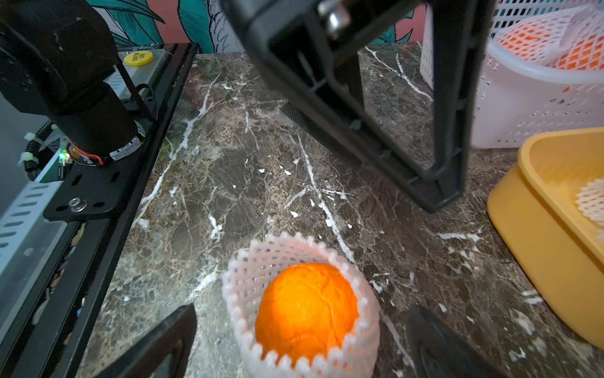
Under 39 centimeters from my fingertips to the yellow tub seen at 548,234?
Yes.

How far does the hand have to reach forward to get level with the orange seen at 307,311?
0.9 centimeters.

